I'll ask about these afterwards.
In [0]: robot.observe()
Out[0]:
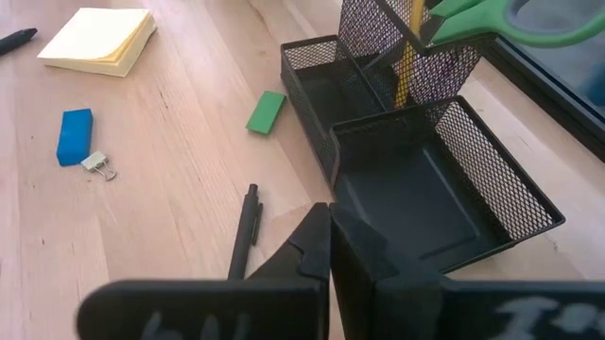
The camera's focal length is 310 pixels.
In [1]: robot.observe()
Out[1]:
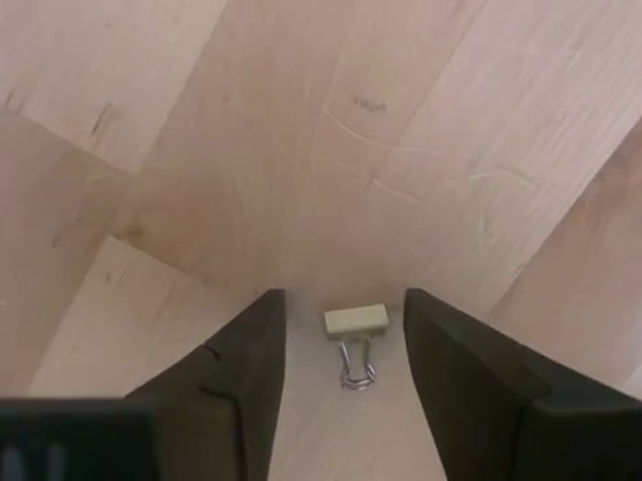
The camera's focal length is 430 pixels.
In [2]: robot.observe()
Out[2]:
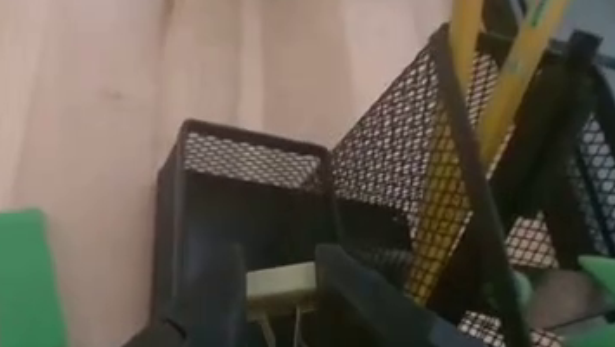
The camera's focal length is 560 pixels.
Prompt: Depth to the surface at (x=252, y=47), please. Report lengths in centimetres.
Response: 25.7 cm.

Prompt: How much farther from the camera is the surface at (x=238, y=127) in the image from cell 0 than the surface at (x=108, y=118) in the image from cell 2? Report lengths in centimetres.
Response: 5.5 cm.

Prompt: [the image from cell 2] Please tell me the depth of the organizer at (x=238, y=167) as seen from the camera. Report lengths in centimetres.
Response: 19.2 cm.

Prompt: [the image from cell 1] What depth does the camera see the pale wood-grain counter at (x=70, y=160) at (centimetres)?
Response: 8.8 cm.

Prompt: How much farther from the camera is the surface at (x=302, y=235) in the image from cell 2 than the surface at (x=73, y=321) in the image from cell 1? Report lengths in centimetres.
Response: 10.2 cm.

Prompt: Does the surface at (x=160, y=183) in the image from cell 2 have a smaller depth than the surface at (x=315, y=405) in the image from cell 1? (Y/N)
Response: N.

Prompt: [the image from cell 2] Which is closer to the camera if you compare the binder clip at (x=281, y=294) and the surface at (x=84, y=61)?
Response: The binder clip at (x=281, y=294).

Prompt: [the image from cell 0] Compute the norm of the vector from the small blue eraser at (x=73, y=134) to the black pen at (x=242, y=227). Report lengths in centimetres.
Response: 15.5 cm.

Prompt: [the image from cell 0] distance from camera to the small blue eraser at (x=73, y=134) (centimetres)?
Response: 23.7 cm.

